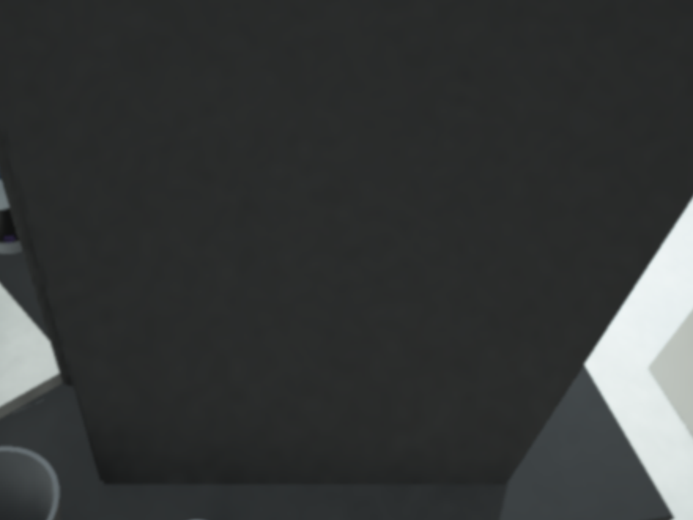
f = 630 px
Tell me the distance between the camera and pixel x=13, y=320. Use centimetres.
59.9
Where along the depth axis is pixel x=553, y=437, counting from the camera in centimetres?
60.5
Is pixel x=300, y=40 more than 40 centimeters from where the picture was taken? Return a boolean.
false
depth of pixel x=199, y=163
Use centimetres.
30.4
